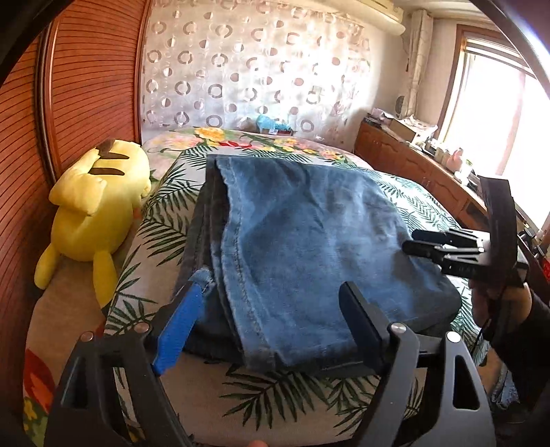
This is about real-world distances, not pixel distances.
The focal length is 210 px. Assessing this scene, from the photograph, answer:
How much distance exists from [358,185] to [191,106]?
198.0 centimetres

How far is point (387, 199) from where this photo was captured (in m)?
0.28

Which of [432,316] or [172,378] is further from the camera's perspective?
[432,316]

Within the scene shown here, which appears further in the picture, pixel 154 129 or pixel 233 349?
pixel 154 129

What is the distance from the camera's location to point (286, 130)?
6.118 ft

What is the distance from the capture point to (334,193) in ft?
0.84

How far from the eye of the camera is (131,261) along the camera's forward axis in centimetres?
17.8

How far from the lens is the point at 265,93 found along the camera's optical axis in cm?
172.7

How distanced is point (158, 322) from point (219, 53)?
211.0 centimetres

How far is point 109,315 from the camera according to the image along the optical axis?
133 millimetres

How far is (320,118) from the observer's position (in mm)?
1924

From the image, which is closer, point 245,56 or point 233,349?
point 233,349

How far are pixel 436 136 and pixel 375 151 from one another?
2.282ft

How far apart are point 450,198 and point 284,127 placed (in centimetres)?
158.6

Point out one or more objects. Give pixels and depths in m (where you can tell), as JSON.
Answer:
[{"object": "yellow plush toy", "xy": [92, 213], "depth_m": 0.302}, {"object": "wooden cabinet", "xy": [412, 165], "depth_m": 1.418}, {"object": "slatted wooden doors", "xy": [86, 86]}, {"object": "palm-leaf bedspread", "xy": [165, 220], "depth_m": 0.229}, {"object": "small blue toy", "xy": [271, 122], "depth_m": 1.857}]

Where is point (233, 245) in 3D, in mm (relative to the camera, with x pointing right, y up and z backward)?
(-30, -11, -174)

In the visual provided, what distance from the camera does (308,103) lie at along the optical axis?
5.976ft

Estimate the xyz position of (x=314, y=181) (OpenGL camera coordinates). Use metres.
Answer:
(0.054, 0.062, -0.256)
